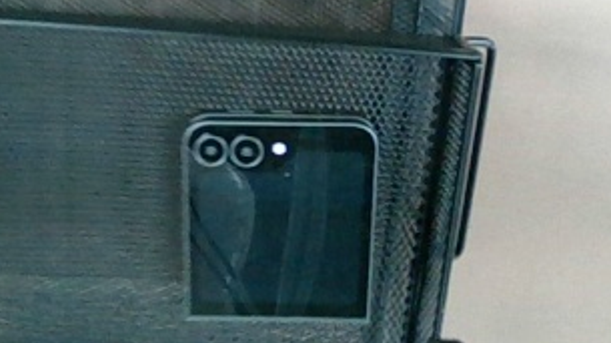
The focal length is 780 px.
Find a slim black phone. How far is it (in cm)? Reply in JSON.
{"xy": [281, 187], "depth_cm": 29.0}
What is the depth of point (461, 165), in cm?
29.3
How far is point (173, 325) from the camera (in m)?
0.43
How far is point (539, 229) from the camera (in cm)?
44.8
